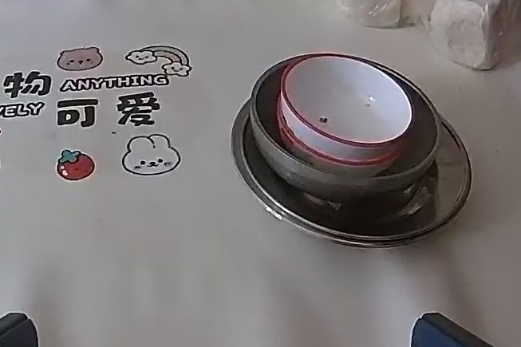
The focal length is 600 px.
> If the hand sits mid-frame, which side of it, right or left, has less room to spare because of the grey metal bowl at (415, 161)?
right
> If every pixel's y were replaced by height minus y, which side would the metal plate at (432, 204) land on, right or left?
right
